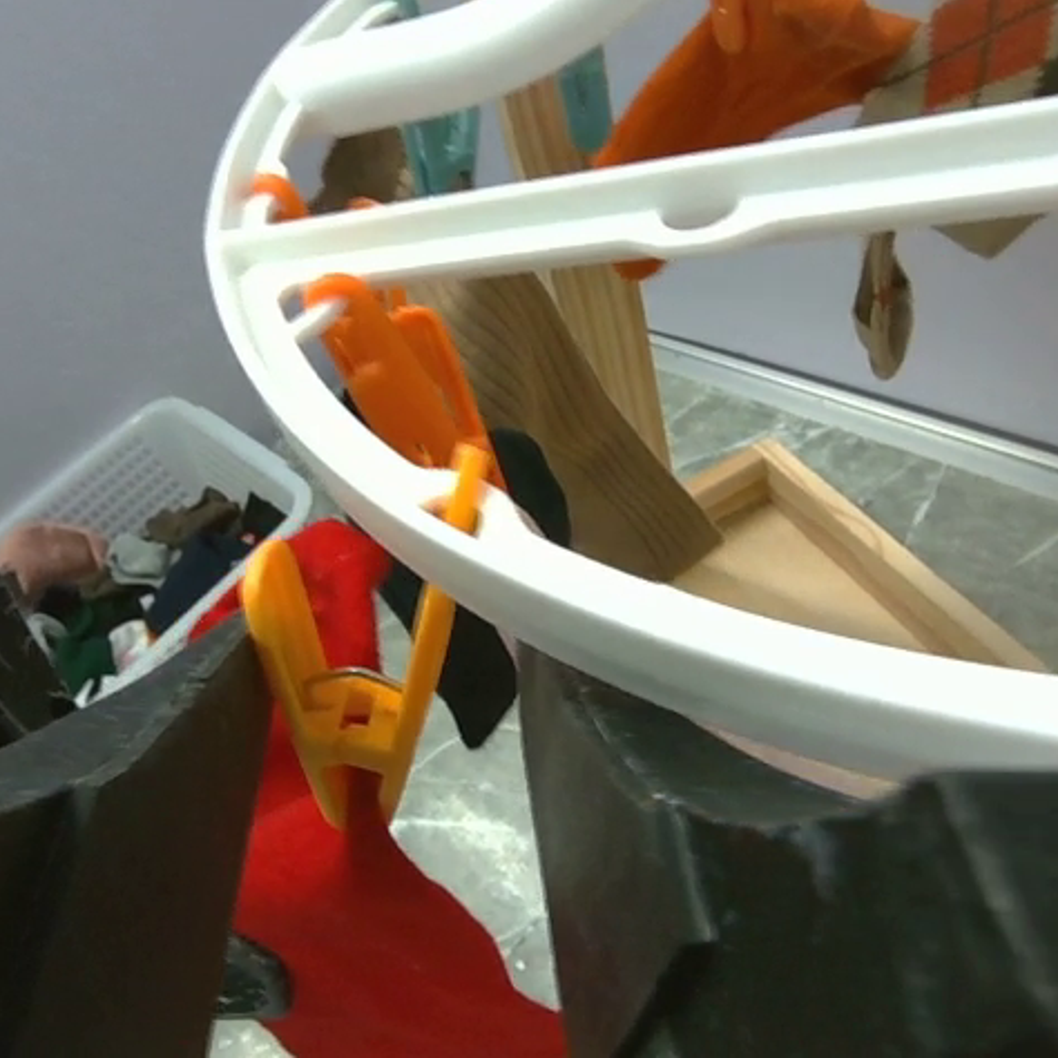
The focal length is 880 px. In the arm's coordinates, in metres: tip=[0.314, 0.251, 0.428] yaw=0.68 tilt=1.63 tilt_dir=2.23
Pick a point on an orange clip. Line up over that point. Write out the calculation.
Orange clip: at (349, 717)
Where the gripper would land: (391, 626)
Gap right in the image ≈ -0.009 m
Gap up in the image ≈ -0.014 m
Image right, in the arm's axes = (cos(yaw), sin(yaw)) = (cos(0.68), sin(0.68)) = (0.778, 0.629)
Image up, in the arm's axes = (-sin(yaw), cos(yaw)) = (-0.629, 0.778)
Move = gap right × image right + gap up × image up = -0.009 × (0.778, 0.629) + (-0.014) × (-0.629, 0.778) = (0.002, -0.017) m
Goal = tip + move = (0.314, 0.251) + (0.002, -0.017) = (0.316, 0.234) m
Distance to move = √(0.002² + (-0.017)²) = 0.017 m
Lined up already (within 0.02 m)? 0.017 < 0.02, so yes
